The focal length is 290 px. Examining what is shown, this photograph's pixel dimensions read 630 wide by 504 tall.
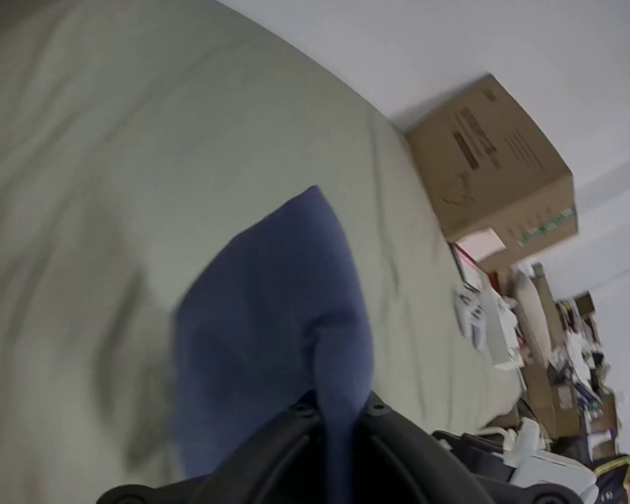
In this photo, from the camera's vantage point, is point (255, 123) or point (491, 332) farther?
point (491, 332)

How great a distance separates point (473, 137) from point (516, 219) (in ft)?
1.190

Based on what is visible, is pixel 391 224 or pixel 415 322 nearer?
pixel 415 322

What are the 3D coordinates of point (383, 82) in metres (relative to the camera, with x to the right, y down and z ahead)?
(0.261, -0.690, 1.022)

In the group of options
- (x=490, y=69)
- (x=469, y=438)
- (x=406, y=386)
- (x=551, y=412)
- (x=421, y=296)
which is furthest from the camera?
(x=551, y=412)

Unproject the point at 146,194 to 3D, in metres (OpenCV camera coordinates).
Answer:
(-0.195, -0.069, 0.297)

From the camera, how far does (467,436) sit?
0.292 meters

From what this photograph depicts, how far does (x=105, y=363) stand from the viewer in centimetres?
19.7

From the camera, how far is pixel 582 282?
79.07 inches

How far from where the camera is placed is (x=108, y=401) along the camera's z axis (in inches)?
7.17

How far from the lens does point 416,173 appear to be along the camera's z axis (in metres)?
1.051

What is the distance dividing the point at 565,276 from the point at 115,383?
10.680 ft

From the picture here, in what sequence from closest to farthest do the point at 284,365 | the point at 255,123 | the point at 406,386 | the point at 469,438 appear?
the point at 284,365 < the point at 469,438 < the point at 406,386 < the point at 255,123

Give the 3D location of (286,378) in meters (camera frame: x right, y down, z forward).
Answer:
(-0.013, 0.055, 0.119)

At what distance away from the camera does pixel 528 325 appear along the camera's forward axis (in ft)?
3.434

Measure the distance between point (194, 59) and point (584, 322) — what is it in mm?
3362

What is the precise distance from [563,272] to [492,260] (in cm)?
197.2

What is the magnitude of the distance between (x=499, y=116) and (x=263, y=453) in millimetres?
1222

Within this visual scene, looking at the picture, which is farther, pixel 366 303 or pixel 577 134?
pixel 577 134

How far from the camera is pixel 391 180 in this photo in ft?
2.626

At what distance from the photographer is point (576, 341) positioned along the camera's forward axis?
1.631m

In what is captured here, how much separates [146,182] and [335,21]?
90.0cm

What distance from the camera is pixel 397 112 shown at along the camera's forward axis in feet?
3.769
